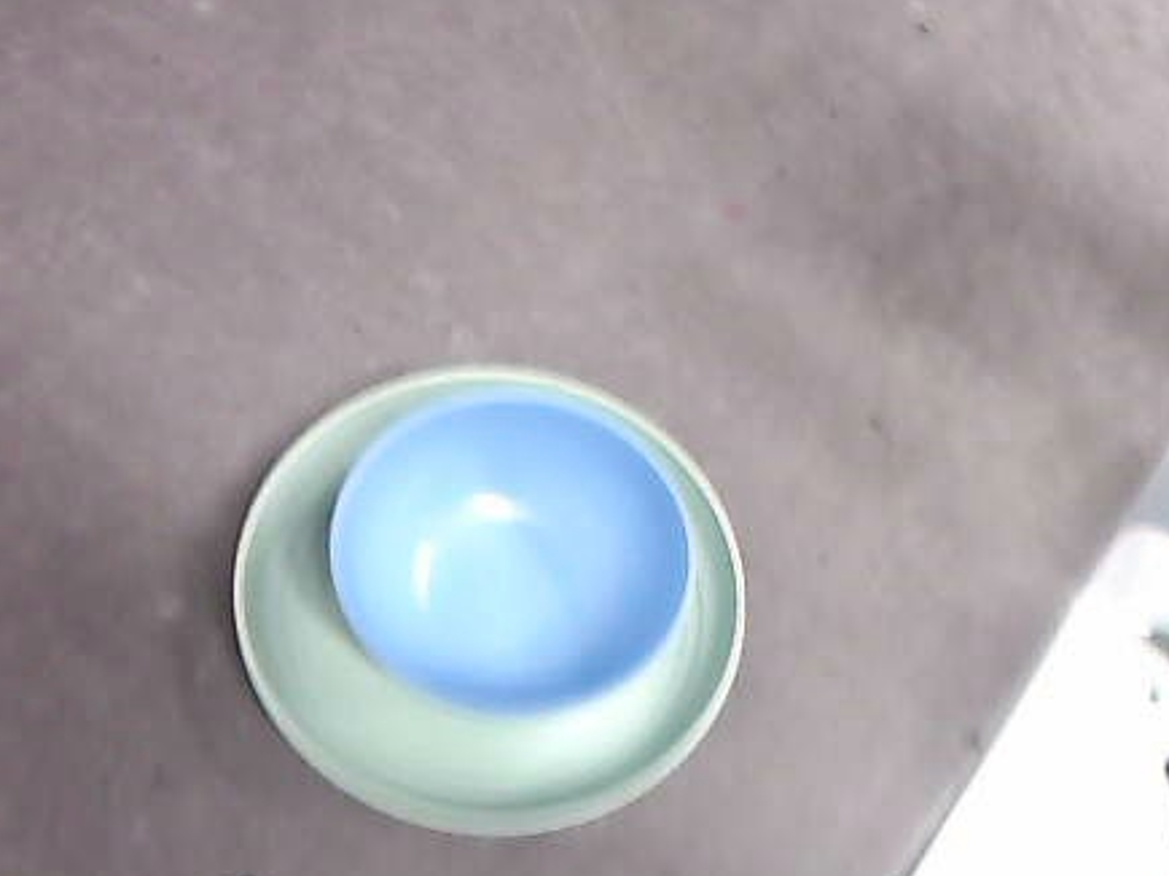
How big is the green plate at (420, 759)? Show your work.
Physical size ≈ 20.0 cm
Edge pixels: (235, 601), (743, 601)
Size in pixels = 743 - 235 = 508 px
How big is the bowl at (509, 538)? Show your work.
Physical size ≈ 13.7 cm
Edge pixels: (345, 610), (674, 494)
Size in pixels = √((674 - 345)² + (610 - 494)²) = 349 px
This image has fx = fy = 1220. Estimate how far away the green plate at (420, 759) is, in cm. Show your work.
Depth = focal length × physical size / size in pixels = 1220 × 20.0 / 508 = 48.0 cm
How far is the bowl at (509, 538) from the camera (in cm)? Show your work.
Depth = focal length × physical size / size in pixels = 1220 × 13.7 / 349 = 47.9 cm
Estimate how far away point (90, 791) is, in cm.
44.8
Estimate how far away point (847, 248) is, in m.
0.617
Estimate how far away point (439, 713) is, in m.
0.484
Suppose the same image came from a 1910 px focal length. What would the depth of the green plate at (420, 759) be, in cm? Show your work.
Depth = focal length × physical size / size in pixels = 1910 × 20.0 / 508 = 75.2 cm
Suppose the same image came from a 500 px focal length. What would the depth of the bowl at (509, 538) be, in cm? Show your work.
Depth = focal length × physical size / size in pixels = 500 × 13.7 / 349 = 19.6 cm
